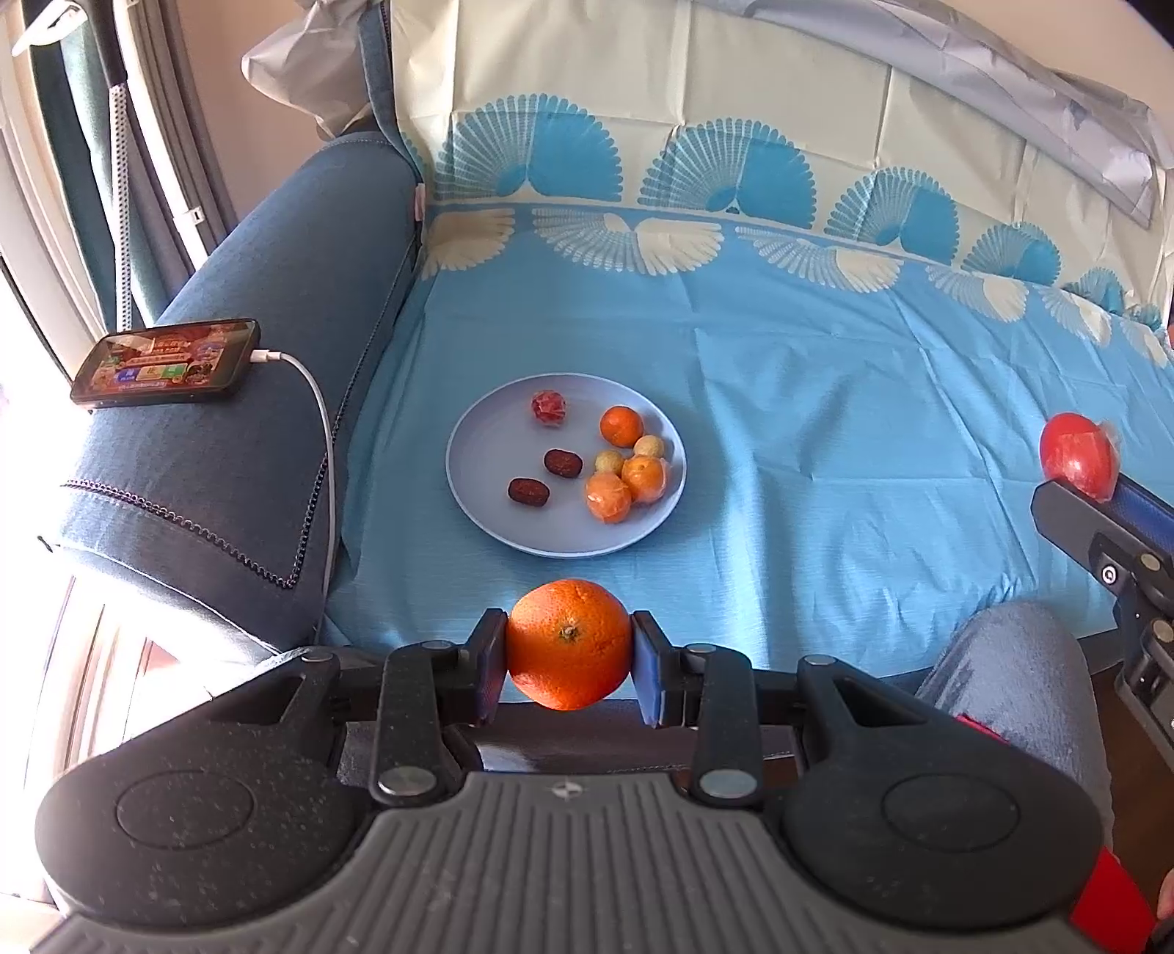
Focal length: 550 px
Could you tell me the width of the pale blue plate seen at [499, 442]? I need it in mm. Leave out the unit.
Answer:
198
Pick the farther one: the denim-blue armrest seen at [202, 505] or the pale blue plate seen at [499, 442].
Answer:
pale blue plate
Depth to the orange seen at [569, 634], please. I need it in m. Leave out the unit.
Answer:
0.134
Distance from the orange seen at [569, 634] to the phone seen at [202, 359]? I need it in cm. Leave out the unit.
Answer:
34.4
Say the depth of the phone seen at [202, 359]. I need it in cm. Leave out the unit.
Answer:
31.6
